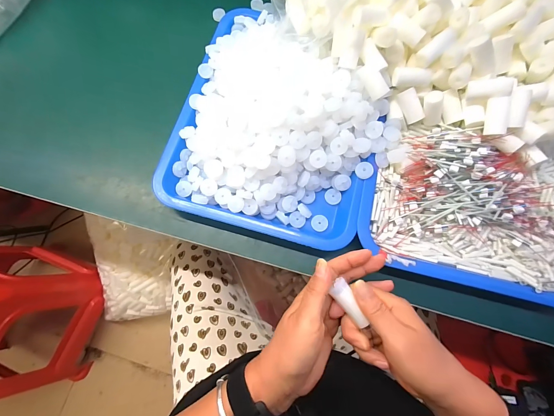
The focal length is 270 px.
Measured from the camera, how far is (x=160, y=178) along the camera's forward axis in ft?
1.100

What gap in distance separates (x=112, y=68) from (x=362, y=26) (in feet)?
1.427

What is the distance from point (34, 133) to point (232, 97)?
1.052 ft

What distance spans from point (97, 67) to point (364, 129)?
47.5 cm

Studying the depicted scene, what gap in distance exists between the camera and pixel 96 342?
98.9cm

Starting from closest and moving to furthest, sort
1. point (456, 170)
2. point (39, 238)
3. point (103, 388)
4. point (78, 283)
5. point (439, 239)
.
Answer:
1. point (456, 170)
2. point (439, 239)
3. point (78, 283)
4. point (103, 388)
5. point (39, 238)

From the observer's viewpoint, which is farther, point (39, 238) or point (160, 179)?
point (39, 238)

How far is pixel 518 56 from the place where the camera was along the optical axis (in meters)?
0.323

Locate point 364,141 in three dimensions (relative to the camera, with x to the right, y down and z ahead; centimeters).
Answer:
(10.4, -7.9, 32.0)

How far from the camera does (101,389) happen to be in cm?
93.2

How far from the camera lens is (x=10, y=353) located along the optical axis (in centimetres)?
102.7

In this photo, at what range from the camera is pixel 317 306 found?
0.240 m

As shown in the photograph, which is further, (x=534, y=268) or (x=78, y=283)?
(x=78, y=283)

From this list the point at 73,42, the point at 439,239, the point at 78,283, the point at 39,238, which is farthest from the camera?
the point at 39,238

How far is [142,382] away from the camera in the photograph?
967mm

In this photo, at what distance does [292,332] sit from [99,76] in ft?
1.730

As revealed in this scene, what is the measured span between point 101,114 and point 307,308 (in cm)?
45.0

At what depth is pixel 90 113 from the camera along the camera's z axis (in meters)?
0.431

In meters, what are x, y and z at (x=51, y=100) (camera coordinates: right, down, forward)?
(-0.368, -0.175, 0.423)

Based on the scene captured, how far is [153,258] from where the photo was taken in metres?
0.848

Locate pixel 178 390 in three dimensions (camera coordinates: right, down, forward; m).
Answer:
(-0.166, 0.306, 0.445)

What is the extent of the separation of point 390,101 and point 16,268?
1.397m

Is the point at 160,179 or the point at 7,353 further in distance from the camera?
the point at 7,353
